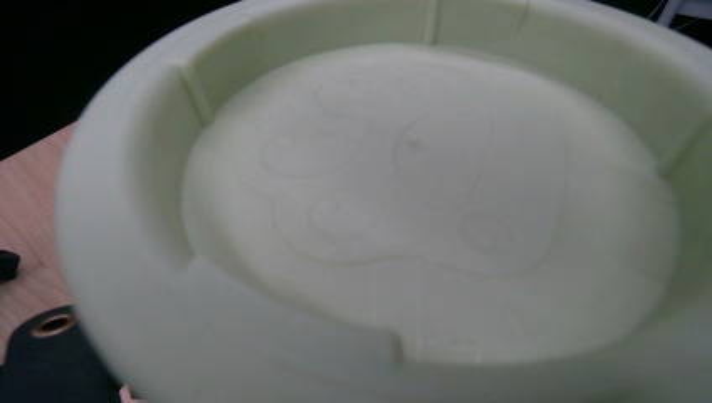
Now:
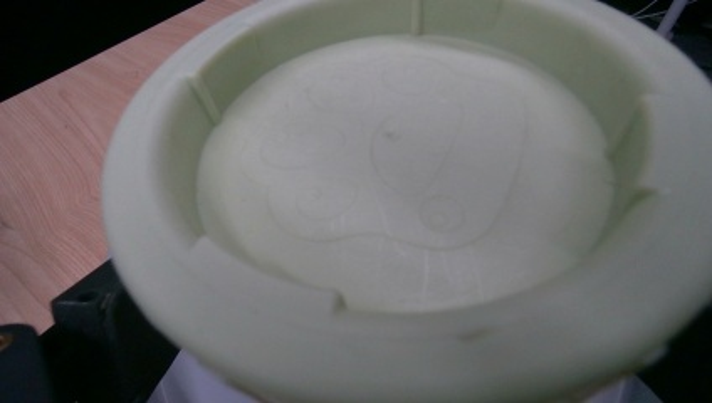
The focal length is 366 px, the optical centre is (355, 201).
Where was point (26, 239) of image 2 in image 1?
[60, 277]
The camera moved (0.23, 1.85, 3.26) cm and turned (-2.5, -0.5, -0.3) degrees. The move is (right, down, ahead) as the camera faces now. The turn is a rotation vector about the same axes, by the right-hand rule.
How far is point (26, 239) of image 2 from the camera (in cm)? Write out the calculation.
Same point in image 1: (60, 277)
Lens distortion: small
With the camera's turn undone = (60, 277) rotated by (2.5, 0.5, 0.3) degrees = (67, 259)
Shift in x = 67 - 26 = 41 px
Pixels from centre = 67 - 355 = -288 px
Depth = (focal length * move right - pixels from centre * move ahead) / shift = (366 * 0.23 - (-288) * 3.26) / 41 = (84.18 - (-938.88)) / 41 = 1023.06 / 41 = 25.0 cm
